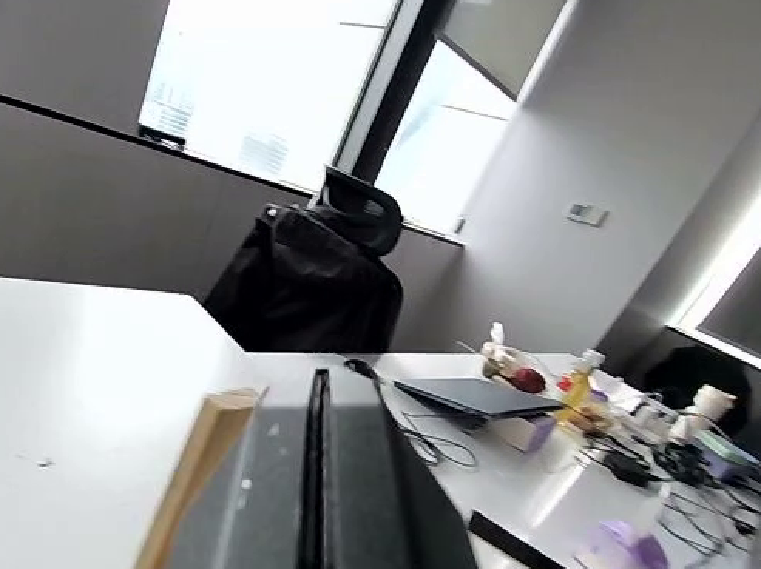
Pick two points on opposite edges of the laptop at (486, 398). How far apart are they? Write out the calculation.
True span ≈ 33.6 cm
Endpoints: (394, 382), (552, 411)
Span in the image = √((552 − 394)² + (411 − 382)²) = 161 px
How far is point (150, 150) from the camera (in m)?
1.374
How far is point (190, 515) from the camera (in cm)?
6.7
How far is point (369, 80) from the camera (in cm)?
191.5
